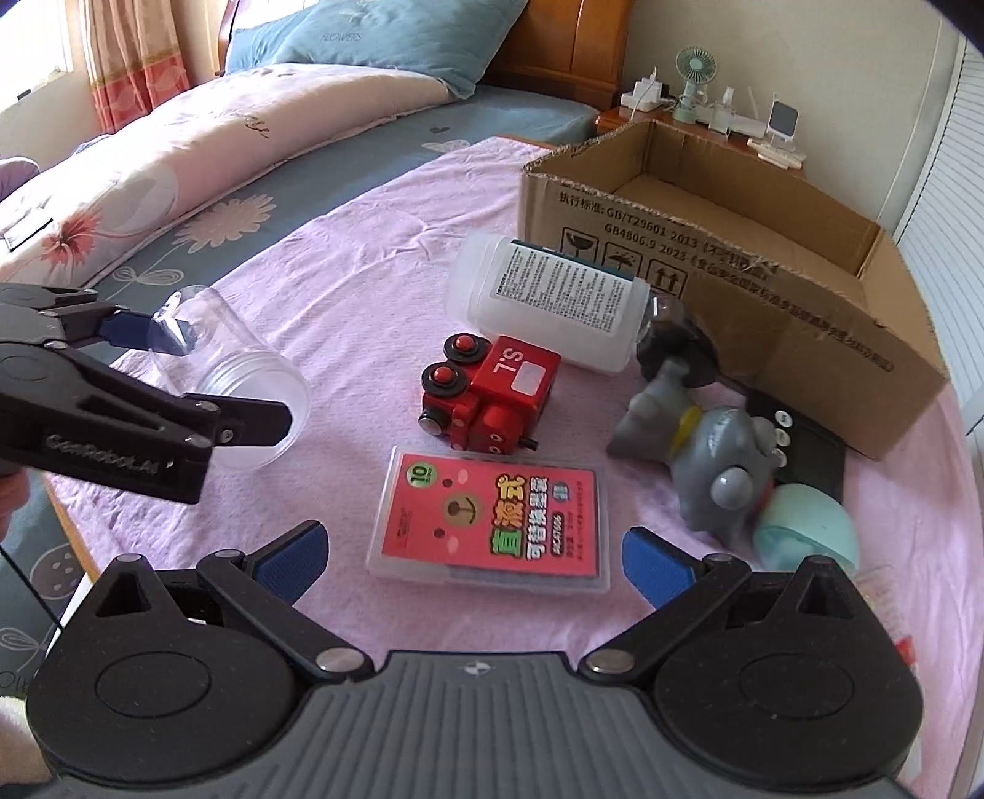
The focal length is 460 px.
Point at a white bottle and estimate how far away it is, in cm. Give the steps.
Position in the image: (548, 302)
Opposite edges: (532, 344), (560, 255)
Span in the image = √((560 − 532)² + (344 − 255)²) = 93 px
Real span ≈ 4.0 cm
Distance = focal length × real span ÷ span in the image = 460 × 4.0 ÷ 93 = 19.8 cm
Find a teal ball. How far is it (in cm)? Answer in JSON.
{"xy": [806, 529], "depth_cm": 15.0}
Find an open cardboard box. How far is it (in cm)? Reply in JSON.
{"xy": [738, 271], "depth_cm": 18.0}
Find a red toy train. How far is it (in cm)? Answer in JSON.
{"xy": [486, 394], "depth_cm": 18.3}
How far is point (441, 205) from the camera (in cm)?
34.0
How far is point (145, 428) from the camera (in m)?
0.10
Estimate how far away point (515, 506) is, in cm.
17.0
